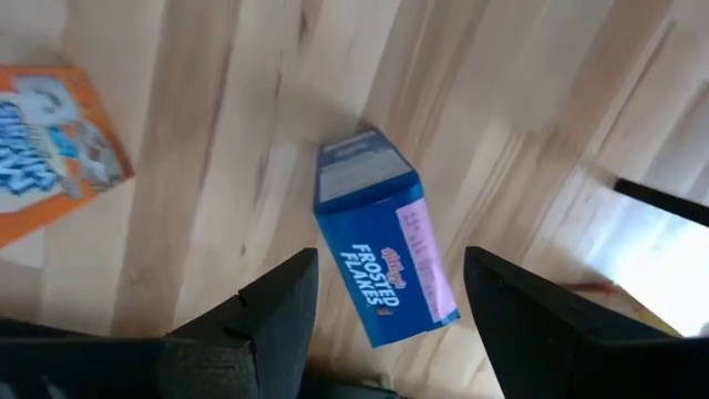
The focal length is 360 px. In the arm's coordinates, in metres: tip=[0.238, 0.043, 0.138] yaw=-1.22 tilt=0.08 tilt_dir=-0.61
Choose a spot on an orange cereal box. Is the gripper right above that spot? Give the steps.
Orange cereal box: pixel (64, 162)
Spot straight below the gripper: (385, 227)
Gap right in the image ≈ -0.159 m
Gap up in the image ≈ 0.013 m
Image right, in the arm's axes = (cos(yaw), sin(yaw)) = (cos(-1.22), sin(-1.22)) = (0.344, -0.939)
Image up, in the arm's axes = (-sin(yaw), cos(yaw)) = (0.939, 0.344)
Move = gap right × image right + gap up × image up = -0.159 × (0.344, -0.939) + 0.013 × (0.939, 0.344) = (-0.042, 0.154) m
Goal = tip + move = (0.238, 0.043) + (-0.042, 0.154) = (0.196, 0.197) m
Distance to move = √((-0.042)² + 0.154²) = 0.160 m
Lined up (within 0.02 m)? 0.160 ≥ 0.02, so no
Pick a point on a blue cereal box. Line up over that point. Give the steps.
Blue cereal box: pixel (370, 203)
Spot straight below the gripper: (385, 227)
Gap right in the image ≈ -0.005 m
Gap up in the image ≈ 0.009 m
Image right, in the arm's axes = (cos(yaw), sin(yaw)) = (cos(-1.22), sin(-1.22)) = (0.344, -0.939)
Image up, in the arm's axes = (-sin(yaw), cos(yaw)) = (0.939, 0.344)
Move = gap right × image right + gap up × image up = -0.005 × (0.344, -0.939) + 0.009 × (0.939, 0.344) = (0.007, 0.008) m
Goal = tip + move = (0.238, 0.043) + (0.007, 0.008) = (0.245, 0.051) m
Distance to move = √(0.007² + 0.008²) = 0.011 m
Lined up before moving (within 0.02 m)? 0.011 < 0.02, so yes
